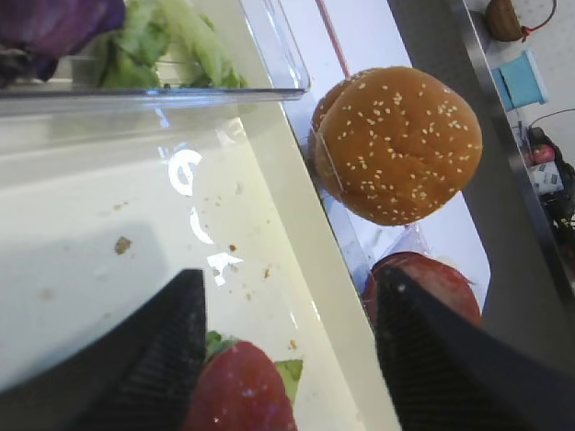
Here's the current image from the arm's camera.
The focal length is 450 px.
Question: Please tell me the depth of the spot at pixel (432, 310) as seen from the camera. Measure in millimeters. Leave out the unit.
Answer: 93

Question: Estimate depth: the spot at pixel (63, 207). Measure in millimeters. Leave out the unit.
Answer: 155

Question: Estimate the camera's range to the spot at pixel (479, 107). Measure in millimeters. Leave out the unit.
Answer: 1221

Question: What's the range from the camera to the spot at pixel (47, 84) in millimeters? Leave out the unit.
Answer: 156

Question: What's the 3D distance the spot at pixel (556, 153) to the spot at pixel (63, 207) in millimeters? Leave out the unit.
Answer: 1513

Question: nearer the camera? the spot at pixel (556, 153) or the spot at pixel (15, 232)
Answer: spot at pixel (15, 232)

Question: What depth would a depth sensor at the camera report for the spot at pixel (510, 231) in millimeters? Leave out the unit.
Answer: 1289

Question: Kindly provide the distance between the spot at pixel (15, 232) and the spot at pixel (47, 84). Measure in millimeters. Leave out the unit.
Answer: 53

